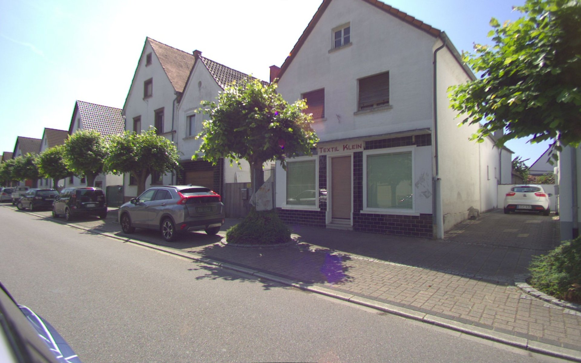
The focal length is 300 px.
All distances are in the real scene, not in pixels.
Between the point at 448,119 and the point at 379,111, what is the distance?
7.82 feet

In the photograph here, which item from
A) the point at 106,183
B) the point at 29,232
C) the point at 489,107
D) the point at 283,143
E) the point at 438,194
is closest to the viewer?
the point at 489,107

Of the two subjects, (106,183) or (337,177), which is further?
(106,183)

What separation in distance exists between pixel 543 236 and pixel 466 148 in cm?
461

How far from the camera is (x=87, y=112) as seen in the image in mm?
31513

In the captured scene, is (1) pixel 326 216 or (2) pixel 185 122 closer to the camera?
(1) pixel 326 216

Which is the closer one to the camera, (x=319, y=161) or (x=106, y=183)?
(x=319, y=161)

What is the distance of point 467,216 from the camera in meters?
11.5

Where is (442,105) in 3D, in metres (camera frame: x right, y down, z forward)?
(5.03, -2.36, 9.71)

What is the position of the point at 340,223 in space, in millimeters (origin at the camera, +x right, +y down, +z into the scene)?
(2035, 1534, 11181)

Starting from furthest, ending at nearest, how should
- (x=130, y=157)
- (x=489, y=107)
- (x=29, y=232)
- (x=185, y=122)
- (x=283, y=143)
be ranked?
(x=185, y=122)
(x=130, y=157)
(x=29, y=232)
(x=283, y=143)
(x=489, y=107)

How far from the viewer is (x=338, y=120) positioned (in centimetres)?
1115

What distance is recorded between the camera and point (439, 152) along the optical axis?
8999mm

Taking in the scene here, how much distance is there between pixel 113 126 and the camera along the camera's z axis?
32.3m

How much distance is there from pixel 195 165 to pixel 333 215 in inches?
371

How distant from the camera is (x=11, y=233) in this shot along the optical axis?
10.4 metres

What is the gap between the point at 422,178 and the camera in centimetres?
913

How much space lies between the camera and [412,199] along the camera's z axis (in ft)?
30.7

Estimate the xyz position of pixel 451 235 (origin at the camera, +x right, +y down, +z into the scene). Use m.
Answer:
(4.97, 1.61, 9.09)

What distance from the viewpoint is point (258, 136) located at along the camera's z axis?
7542 millimetres

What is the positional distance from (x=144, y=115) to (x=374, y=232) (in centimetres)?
1866

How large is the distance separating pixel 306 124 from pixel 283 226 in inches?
110

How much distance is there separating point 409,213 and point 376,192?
1.31m
